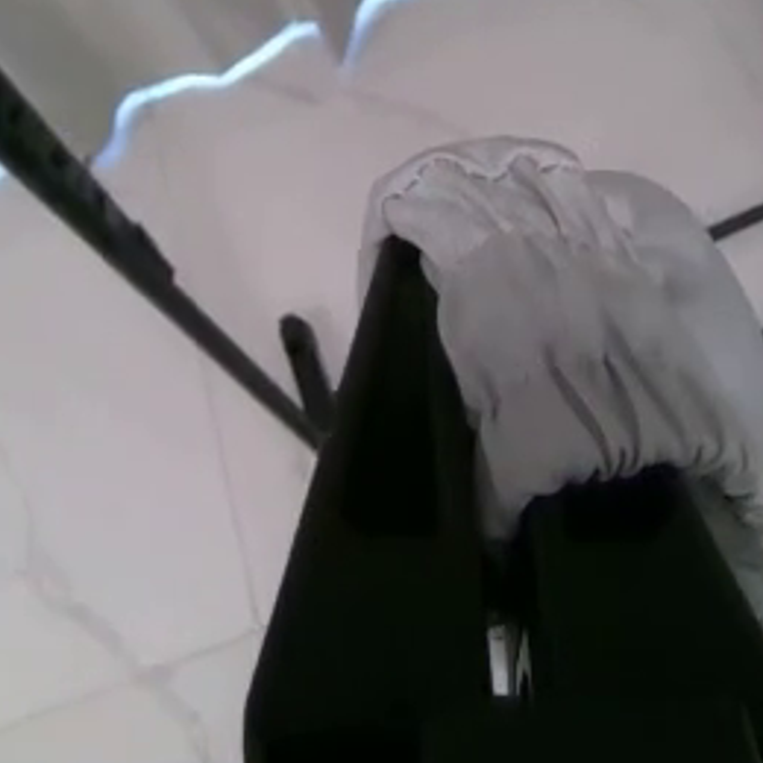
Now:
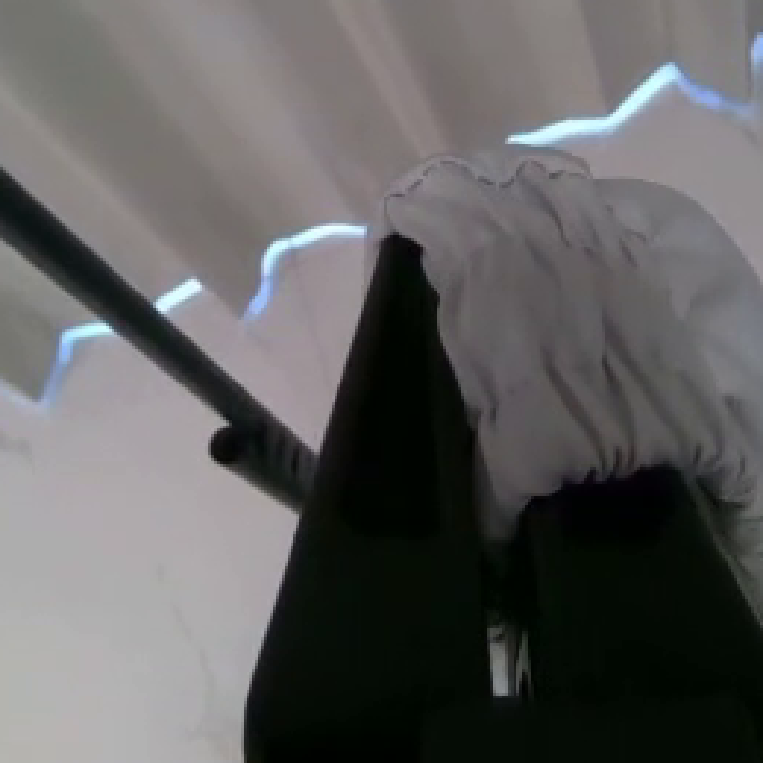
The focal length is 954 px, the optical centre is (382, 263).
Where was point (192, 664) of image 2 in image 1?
[17, 506]
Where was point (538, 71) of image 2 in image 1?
out of view
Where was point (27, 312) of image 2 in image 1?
out of view
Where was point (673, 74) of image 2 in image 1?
out of view
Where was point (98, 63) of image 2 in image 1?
out of view
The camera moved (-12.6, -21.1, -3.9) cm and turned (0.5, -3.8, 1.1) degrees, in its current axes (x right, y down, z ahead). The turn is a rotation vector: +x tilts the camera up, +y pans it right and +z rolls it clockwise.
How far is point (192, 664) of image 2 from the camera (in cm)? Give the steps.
Match in image 1: (17, 506)
Lens distortion: small
Without the rotation = (17, 506) rotated by (-0.5, 3.8, -1.1) degrees = (92, 516)
Parallax in y = 516 - 664 = -148 px
Pixels from centre = 516 - 263 = 253 px
Depth = (focal length × move down - pixels from centre × move ahead) / parallax = (954 × (-21.1) - 253 × (-3.9)) / (-148) = (-20129.4 - (-986.7)) / (-148) = -19142.7 / (-148) = 129.3 cm
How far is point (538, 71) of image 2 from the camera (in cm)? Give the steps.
Match in image 1: out of view, so can't triangulate
Depth ≈ 137.7 cm
